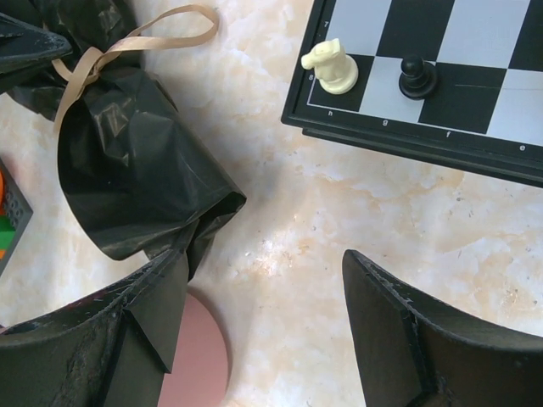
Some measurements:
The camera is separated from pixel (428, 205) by 0.238 m.
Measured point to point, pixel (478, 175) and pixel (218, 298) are 0.219 m apart.
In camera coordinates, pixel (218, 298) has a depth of 0.314 m.
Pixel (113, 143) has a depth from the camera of 0.295 m.
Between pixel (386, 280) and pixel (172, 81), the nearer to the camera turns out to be pixel (386, 280).
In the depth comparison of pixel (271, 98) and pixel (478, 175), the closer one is pixel (478, 175).
